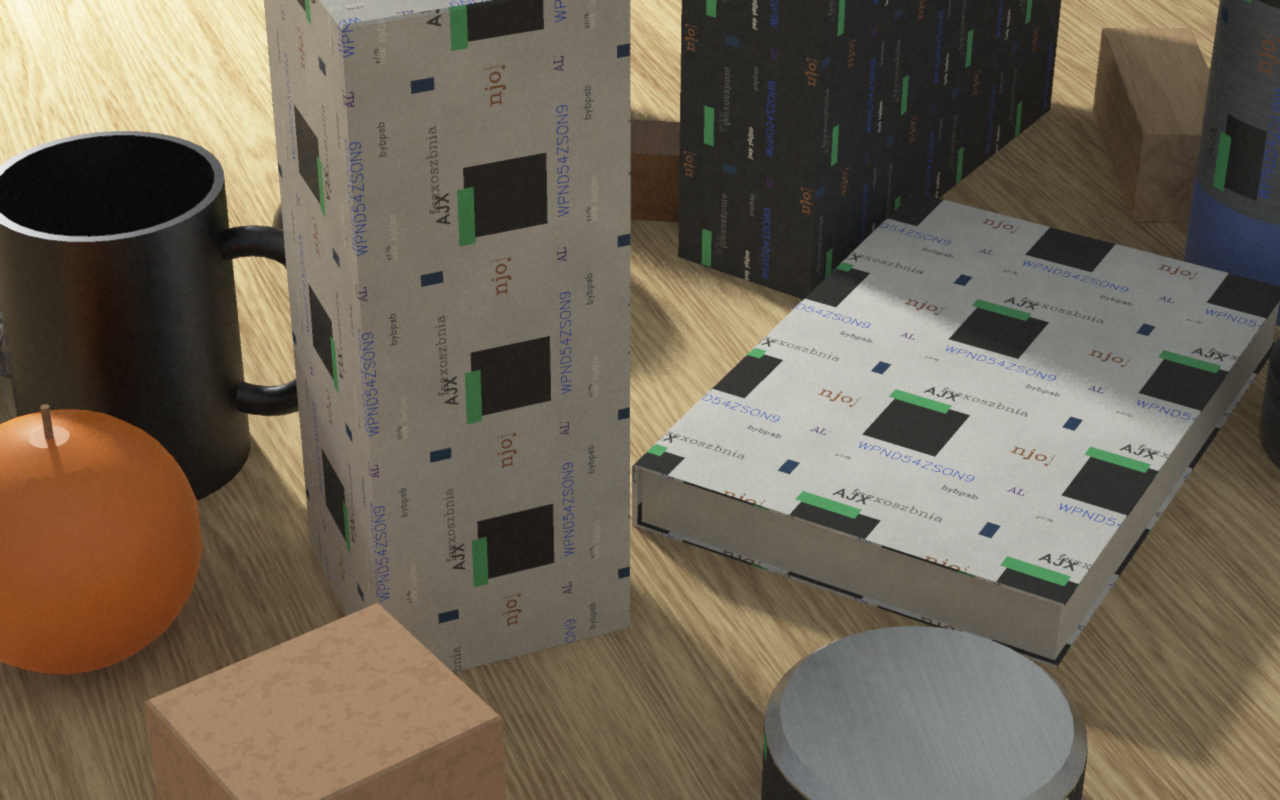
The nearer to the camera, of the block at (1152, 116) and the mug at (133, 294), is the mug.
The nearer to the camera, of point (1103, 277) and point (463, 655), is point (463, 655).
By my estimate, point (1023, 716) is 0.65 m from the camera.
